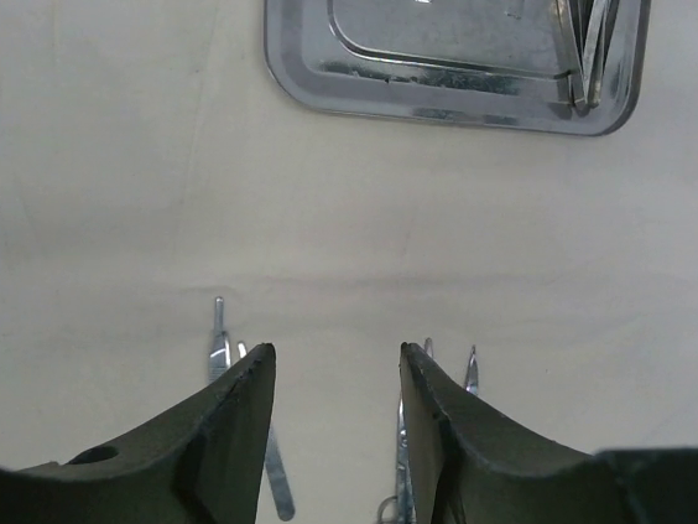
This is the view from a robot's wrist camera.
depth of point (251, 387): 107 millimetres.
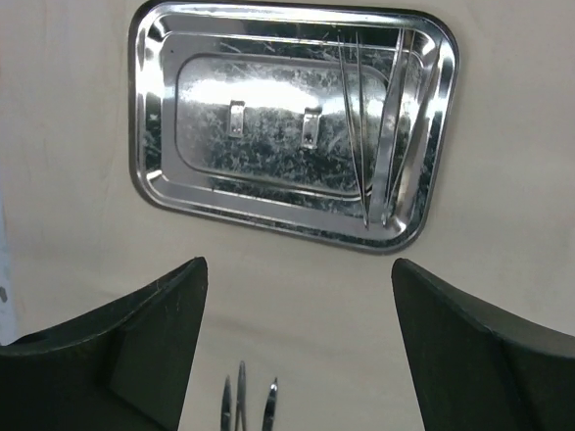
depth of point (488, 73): 235 millimetres.
